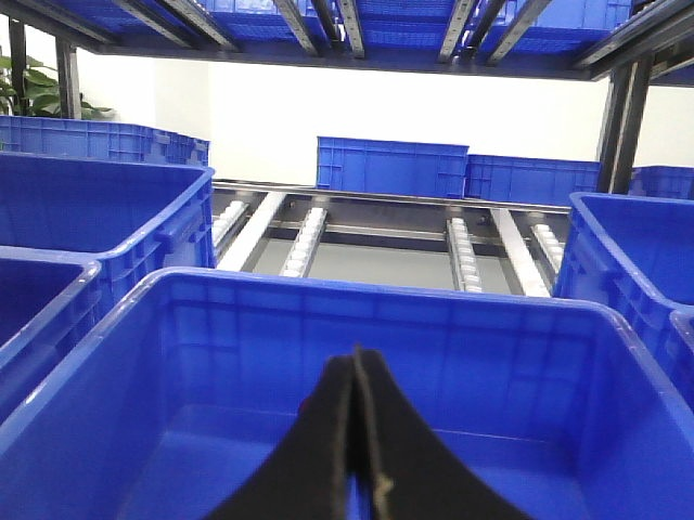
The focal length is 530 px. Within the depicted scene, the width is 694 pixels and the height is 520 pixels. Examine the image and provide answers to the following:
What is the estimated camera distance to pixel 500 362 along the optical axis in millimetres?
497

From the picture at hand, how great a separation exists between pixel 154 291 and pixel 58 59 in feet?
6.596

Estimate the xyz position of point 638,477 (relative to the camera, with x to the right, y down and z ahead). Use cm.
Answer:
(20.7, 16.5, 38.6)

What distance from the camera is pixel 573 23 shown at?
4.985 feet

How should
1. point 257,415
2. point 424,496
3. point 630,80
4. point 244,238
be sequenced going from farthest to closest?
point 630,80 → point 244,238 → point 257,415 → point 424,496

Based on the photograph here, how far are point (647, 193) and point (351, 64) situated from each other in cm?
112.6

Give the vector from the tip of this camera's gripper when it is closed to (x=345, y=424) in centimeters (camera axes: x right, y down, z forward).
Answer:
(-0.2, -0.3, -3.0)

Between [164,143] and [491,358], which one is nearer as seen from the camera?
[491,358]

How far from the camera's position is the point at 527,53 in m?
1.816

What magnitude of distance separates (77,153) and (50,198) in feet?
2.540

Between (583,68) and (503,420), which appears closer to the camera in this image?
(503,420)

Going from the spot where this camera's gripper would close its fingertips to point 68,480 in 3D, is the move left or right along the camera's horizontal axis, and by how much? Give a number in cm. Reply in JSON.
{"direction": "left", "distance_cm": 19.3}

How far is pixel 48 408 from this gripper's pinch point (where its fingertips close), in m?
0.303

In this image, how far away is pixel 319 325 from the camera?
19.73 inches

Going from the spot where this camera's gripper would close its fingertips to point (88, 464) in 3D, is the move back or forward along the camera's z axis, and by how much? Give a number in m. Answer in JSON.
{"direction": "forward", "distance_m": 0.272}

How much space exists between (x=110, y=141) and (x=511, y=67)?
1336 mm

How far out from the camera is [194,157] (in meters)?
1.863

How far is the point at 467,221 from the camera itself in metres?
1.101

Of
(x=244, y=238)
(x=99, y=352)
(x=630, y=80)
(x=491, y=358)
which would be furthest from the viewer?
(x=630, y=80)

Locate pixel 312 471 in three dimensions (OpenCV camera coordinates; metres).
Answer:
(-0.005, 0.030, 0.072)

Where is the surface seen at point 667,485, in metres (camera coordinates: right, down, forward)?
(0.207, 0.155, 0.349)

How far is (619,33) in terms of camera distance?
1442 mm

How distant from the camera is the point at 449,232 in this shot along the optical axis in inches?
41.60

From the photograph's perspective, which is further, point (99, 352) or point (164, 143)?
point (164, 143)

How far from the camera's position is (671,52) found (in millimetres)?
1609

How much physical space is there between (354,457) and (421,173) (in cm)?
137.7
